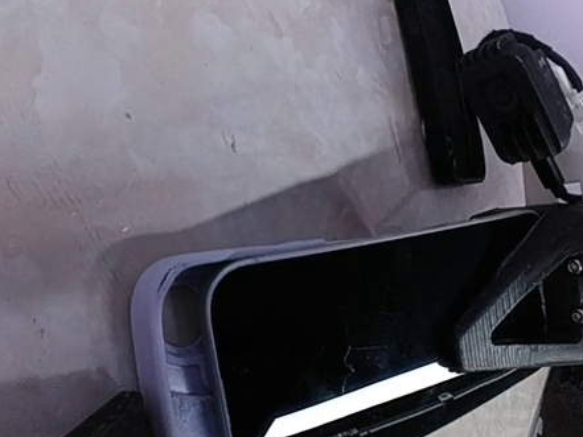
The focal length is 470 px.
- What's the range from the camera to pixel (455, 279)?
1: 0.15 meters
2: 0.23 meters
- 1: 0.15 meters
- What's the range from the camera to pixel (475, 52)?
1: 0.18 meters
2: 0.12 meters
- 1: 0.18 meters
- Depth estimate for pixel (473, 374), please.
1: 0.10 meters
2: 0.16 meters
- 2: 0.16 meters
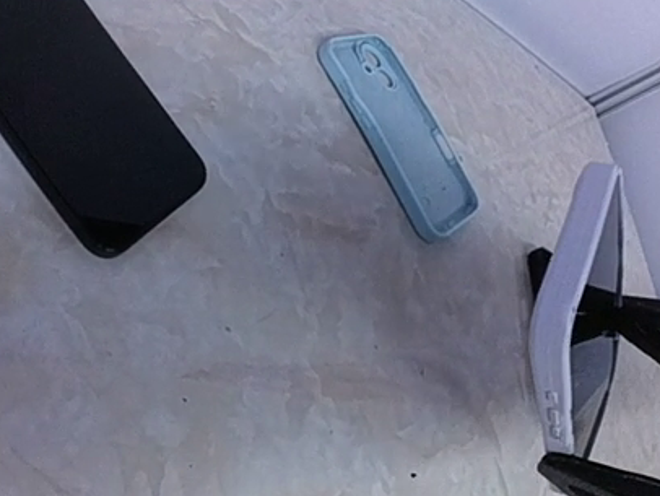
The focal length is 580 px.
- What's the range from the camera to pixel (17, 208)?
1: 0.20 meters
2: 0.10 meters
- 1: 0.20 meters
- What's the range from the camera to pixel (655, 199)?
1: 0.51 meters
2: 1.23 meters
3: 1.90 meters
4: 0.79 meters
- 4: 0.79 meters
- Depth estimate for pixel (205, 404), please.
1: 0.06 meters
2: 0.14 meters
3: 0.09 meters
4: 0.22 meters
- 4: 0.22 meters
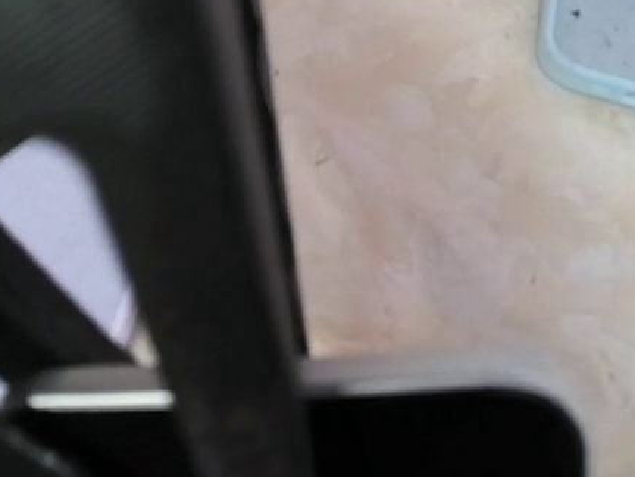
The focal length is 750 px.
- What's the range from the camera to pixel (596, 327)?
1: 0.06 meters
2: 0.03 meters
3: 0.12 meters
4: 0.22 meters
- 4: 0.22 meters
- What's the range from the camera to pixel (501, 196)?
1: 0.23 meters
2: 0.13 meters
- 1: 0.23 meters
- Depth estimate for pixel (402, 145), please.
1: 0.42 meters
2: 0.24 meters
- 2: 0.24 meters
